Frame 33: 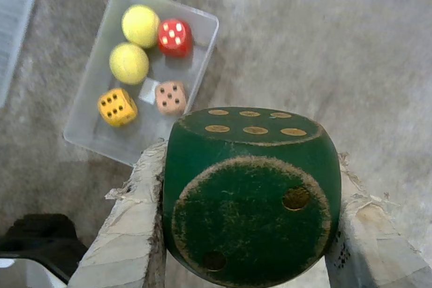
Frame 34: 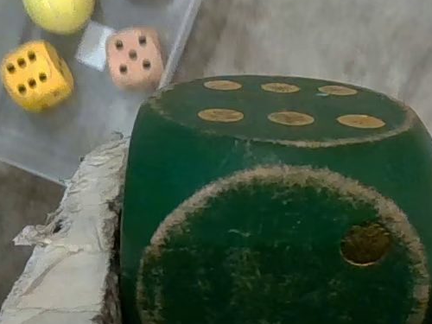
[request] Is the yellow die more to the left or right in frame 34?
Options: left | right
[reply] left
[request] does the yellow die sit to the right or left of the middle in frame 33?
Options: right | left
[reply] left
